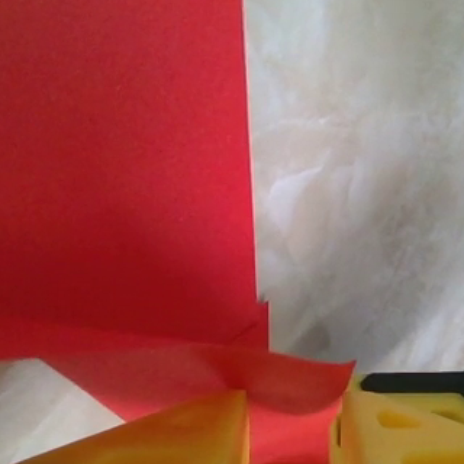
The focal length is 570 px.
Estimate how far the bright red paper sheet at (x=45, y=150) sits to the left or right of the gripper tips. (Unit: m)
0.036 m to the left
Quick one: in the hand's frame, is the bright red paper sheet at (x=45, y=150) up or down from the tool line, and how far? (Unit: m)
0.044 m up
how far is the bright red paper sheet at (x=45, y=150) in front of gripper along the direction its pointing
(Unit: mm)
About 6 mm
